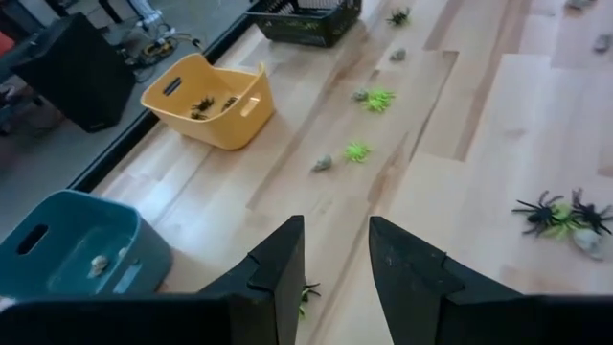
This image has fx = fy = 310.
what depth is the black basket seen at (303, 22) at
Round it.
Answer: 41 centimetres.
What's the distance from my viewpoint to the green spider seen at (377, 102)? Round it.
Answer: 34 centimetres.
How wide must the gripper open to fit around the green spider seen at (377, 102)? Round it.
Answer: 3 centimetres.
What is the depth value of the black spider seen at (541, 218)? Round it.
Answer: 22 centimetres.
